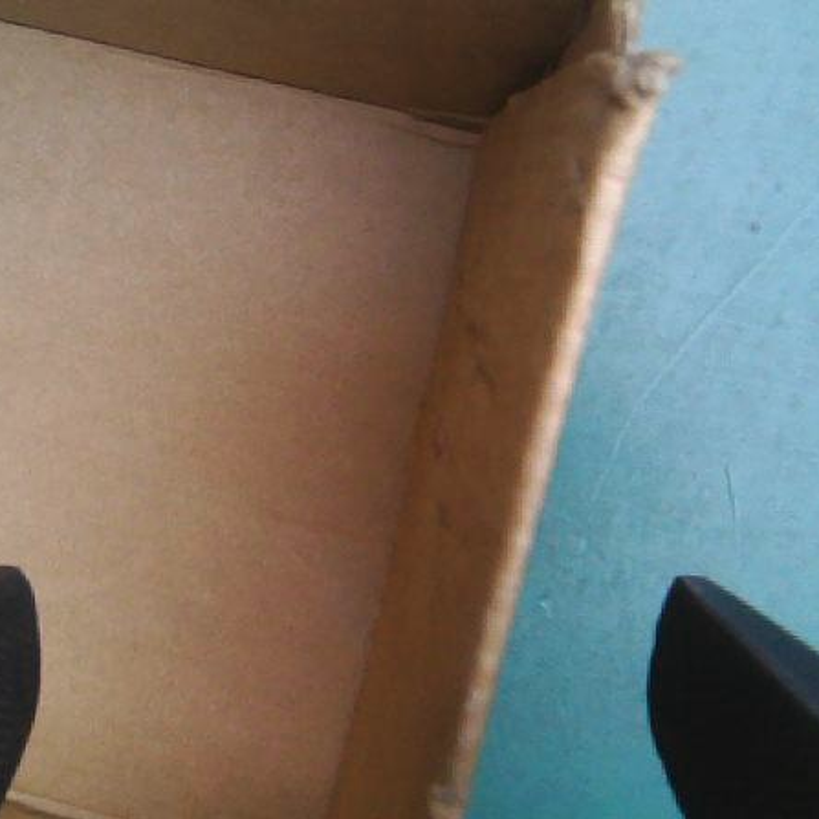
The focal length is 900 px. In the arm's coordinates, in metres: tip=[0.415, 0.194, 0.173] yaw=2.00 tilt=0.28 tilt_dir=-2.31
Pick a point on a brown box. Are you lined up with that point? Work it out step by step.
Brown box: pixel (206, 347)
Going straight down, the gripper lands at: (382, 503)
Offset right in the image ≈ -0.041 m
Offset up in the image ≈ 0.034 m
Image right, in the arm's axes = (cos(yaw), sin(yaw)) = (cos(2.00), sin(2.00)) = (-0.416, 0.909)
Image up, in the arm's axes = (-sin(yaw), cos(yaw)) = (-0.909, -0.416)
Move = offset right × image right + offset up × image up = -0.041 × (-0.416, 0.909) + 0.034 × (-0.909, -0.416) = (-0.014, -0.051) m
Goal = tip + move = (0.415, 0.194) + (-0.014, -0.051) = (0.401, 0.143) m
Length of the move = √((-0.014)² + (-0.051)²) = 0.053 m
Lined up (within 0.02 m)? 0.053 ≥ 0.02, so no
